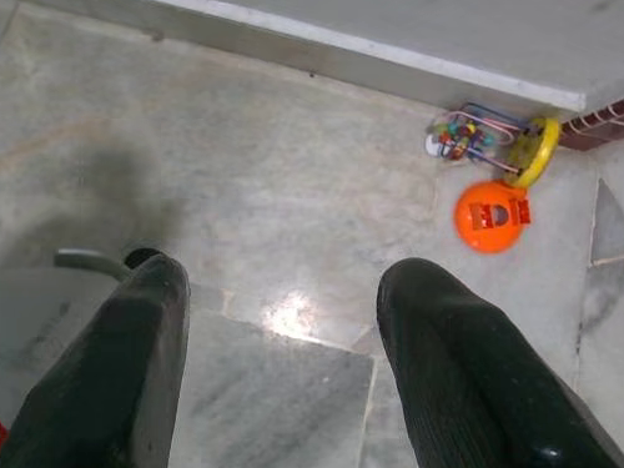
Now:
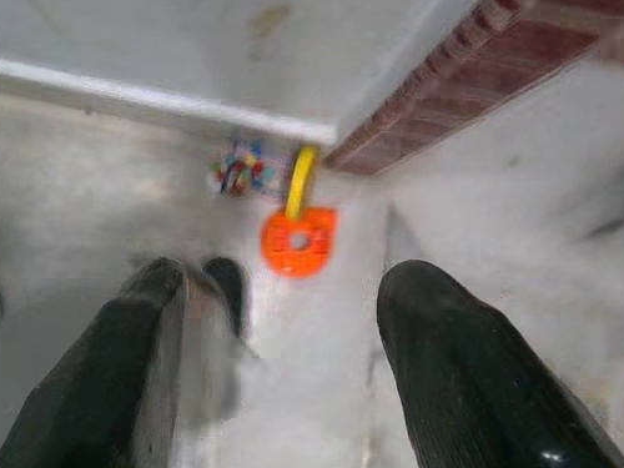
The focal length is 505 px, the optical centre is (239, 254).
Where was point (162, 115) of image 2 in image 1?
[405, 77]
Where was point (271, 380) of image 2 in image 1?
hidden
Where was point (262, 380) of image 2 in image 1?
hidden
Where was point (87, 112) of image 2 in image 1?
[311, 75]
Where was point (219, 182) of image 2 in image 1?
[437, 148]
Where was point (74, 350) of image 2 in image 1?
on the gripper
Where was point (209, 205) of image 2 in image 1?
[426, 171]
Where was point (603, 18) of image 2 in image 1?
out of view
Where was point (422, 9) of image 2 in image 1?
out of view
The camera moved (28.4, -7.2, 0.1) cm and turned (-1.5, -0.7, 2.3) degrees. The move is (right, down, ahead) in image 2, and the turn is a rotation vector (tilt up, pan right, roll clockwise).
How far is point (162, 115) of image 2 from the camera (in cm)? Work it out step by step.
In image 1: (405, 77)
Lens distortion: small
With the camera's turn undone = (405, 77) rotated by (1.5, 0.7, -2.3) degrees = (406, 54)
Shift in x = 406 − 162 = 244 px
Pixels from centre = 406 − 239 = 167 px
Depth = (focal length × move right − pixels from centre × move ahead) / shift = (505 × 28.4 − 167 × 0.1) / 244 = (14342 − 16.7) / 244 = 14325.3 / 244 = 58.7 cm
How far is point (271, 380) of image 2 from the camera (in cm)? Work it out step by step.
In image 1: hidden, so can't triangulate
Estimated depth ≈ 65.1 cm
